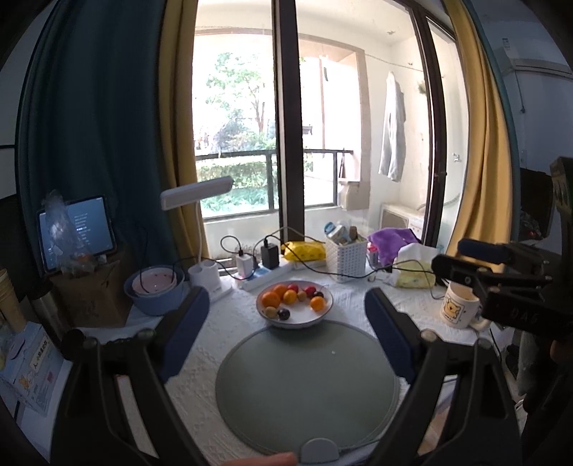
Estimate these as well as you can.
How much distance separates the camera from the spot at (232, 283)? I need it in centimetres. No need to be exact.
Looks like 62 centimetres.
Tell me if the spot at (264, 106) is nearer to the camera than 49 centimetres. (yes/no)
no
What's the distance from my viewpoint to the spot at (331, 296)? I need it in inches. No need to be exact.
That's 19 inches.
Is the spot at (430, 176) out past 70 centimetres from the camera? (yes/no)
yes
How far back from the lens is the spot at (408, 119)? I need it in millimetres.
Approximately 1394 millimetres.
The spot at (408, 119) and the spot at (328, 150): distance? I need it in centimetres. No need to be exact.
approx 97 centimetres
